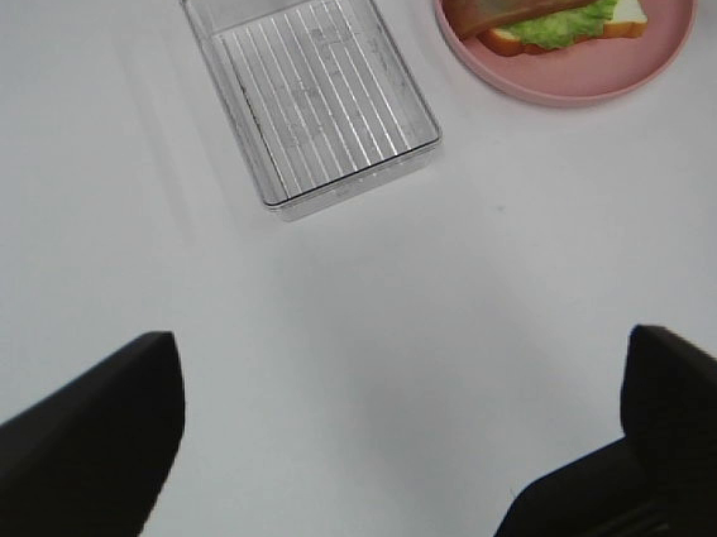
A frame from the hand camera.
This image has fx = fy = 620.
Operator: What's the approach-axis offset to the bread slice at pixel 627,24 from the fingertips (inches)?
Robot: about 16.1 inches
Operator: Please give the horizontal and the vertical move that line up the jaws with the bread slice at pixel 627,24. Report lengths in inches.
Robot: right by 7.2 inches and up by 1.3 inches
